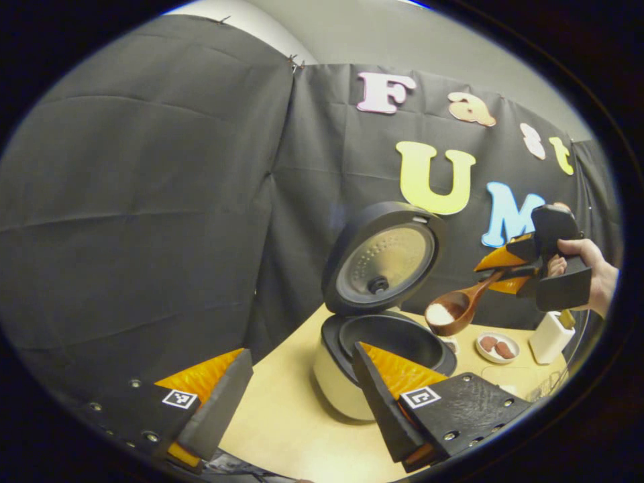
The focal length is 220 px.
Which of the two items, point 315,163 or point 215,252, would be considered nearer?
point 215,252

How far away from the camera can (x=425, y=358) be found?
1.101ft

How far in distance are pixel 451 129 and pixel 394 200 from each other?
51.5 centimetres

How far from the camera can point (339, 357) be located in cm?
29.1

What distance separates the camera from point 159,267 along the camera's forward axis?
523mm

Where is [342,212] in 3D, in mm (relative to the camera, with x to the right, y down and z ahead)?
(86, -137, 878)

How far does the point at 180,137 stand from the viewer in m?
0.51

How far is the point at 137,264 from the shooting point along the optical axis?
459mm

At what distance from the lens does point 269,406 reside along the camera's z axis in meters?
0.28

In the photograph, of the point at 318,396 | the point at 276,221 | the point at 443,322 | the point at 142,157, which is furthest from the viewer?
the point at 276,221

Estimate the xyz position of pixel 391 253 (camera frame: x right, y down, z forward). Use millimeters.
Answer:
(129, 24, 383)

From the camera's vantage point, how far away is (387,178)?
82.3cm

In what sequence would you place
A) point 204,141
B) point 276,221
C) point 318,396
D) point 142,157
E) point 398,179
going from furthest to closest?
point 276,221 → point 398,179 → point 204,141 → point 142,157 → point 318,396

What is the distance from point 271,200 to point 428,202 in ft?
2.21

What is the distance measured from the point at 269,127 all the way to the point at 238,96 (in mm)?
227

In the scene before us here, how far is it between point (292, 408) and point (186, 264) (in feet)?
1.91

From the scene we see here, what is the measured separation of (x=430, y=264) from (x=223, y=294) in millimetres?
715

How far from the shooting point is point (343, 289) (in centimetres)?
38.6

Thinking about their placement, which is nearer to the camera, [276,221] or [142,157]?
[142,157]

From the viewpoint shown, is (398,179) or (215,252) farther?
(398,179)

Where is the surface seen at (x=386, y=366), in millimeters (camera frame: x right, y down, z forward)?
(41, 83, 103)

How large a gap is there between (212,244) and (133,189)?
35.7cm

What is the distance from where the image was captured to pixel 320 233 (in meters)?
0.91
